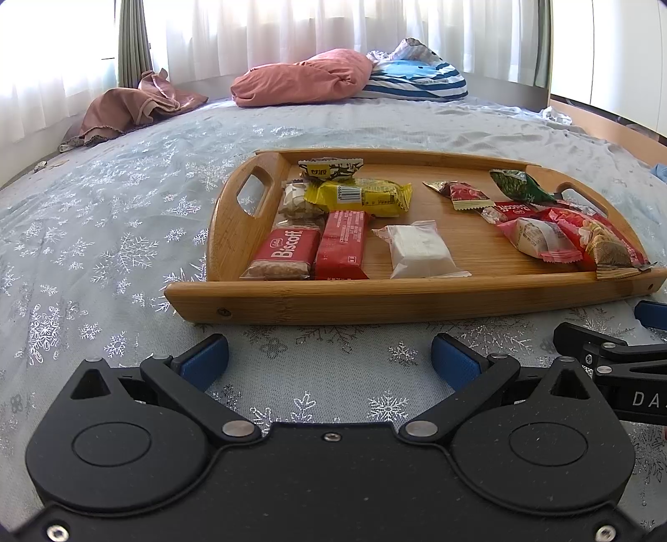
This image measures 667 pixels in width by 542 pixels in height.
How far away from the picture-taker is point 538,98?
1310 millimetres

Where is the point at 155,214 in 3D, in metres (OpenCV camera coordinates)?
(-0.166, -0.051, 0.253)

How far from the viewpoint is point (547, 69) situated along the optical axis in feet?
3.714

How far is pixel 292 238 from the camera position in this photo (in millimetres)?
195

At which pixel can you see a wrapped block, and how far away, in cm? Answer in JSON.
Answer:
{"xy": [417, 250], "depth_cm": 16.9}

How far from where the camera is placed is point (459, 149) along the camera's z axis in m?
0.447

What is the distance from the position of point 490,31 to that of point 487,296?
179.2 cm

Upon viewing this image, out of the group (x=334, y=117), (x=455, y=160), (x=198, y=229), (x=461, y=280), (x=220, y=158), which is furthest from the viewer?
(x=334, y=117)

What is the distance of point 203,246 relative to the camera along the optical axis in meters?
0.212

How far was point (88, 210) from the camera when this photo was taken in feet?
0.942

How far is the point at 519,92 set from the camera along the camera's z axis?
1.324m

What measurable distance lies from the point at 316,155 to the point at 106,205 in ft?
0.850

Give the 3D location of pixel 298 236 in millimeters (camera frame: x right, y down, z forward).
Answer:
(-22, -22, 196)

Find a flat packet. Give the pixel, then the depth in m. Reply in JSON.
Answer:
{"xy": [363, 196], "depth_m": 0.225}

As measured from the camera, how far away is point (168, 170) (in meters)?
0.365

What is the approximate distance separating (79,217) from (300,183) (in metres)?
0.272

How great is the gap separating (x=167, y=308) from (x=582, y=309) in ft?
0.855

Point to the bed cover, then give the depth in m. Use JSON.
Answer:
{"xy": [104, 234], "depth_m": 0.235}

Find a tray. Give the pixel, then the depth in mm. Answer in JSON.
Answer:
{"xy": [292, 302], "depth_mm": 146}

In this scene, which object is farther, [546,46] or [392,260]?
[546,46]

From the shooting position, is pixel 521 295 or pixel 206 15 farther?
pixel 206 15
